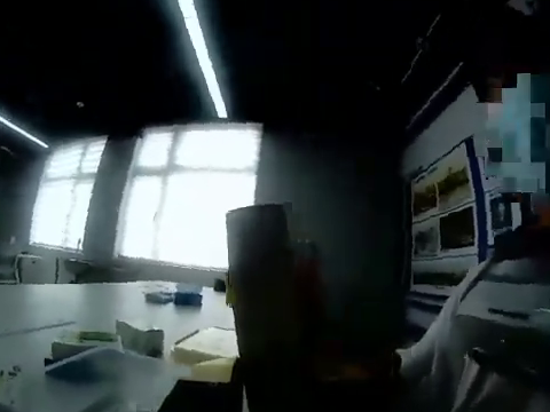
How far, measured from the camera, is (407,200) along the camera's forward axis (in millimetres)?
2101

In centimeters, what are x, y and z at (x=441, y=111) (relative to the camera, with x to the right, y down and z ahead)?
(134.7, -85.1, 155.4)

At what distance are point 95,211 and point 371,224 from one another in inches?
135.71

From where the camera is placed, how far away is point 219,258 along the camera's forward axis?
2.452 m

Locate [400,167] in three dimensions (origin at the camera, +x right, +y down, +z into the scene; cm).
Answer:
(129.7, -44.5, 228.5)

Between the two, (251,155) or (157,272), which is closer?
(157,272)

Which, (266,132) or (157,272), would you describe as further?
(266,132)

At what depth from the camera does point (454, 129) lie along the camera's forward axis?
1.404 metres

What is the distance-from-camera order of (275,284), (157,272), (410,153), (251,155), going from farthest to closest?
(251,155) → (157,272) → (410,153) → (275,284)

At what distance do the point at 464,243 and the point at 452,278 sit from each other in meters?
0.271

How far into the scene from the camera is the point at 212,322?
28.76 inches

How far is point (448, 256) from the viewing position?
138.6cm

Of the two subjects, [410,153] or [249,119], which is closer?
[410,153]

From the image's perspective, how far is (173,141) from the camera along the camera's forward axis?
2.882 metres

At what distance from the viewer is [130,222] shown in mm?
2631

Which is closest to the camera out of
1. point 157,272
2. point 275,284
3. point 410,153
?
point 275,284

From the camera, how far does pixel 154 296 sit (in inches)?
38.32

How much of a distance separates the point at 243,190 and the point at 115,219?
5.573 feet

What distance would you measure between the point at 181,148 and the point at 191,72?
966 mm

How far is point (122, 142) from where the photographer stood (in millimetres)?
2906

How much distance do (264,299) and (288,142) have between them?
271.6cm

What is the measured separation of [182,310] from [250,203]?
179.0 centimetres

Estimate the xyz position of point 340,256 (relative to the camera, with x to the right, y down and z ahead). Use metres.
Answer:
(0.654, 0.495, 2.308)
